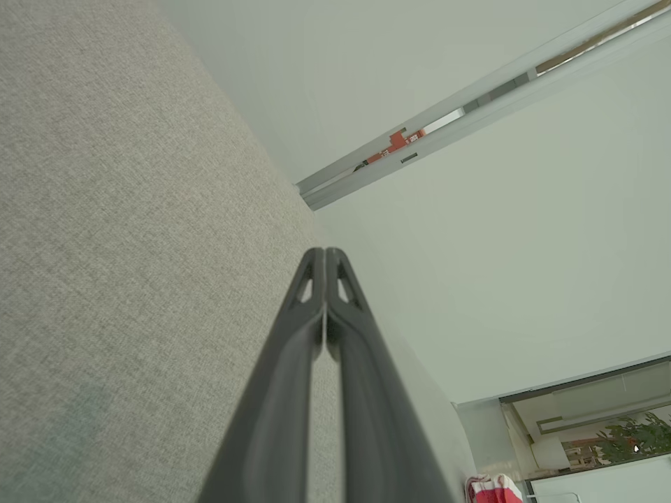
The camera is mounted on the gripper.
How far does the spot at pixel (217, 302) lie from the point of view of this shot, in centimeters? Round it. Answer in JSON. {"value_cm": 22}
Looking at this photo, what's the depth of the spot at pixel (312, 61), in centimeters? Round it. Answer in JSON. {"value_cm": 60}
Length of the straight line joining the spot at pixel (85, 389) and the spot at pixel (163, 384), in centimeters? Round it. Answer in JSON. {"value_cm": 4}
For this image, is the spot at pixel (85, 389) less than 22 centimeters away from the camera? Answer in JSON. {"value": true}
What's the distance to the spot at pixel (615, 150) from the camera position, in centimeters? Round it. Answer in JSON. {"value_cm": 68}
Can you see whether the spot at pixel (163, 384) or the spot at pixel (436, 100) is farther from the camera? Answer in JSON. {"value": "spot at pixel (436, 100)"}
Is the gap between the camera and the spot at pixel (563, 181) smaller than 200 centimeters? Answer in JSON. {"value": true}
